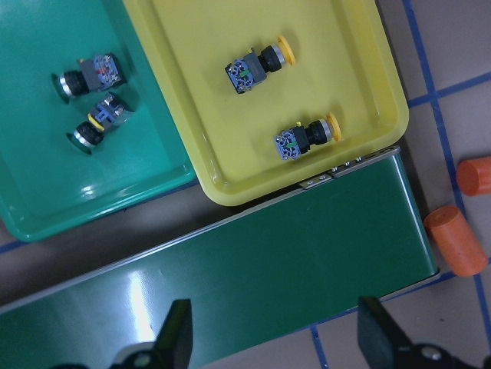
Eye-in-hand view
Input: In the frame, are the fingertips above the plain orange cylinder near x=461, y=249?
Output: No
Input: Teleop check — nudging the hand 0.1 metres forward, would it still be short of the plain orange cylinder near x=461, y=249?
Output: Yes
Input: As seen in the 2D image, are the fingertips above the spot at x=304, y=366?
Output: Yes
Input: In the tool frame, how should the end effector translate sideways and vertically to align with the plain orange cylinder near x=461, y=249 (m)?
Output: Right 0.255 metres, then down 0.049 metres
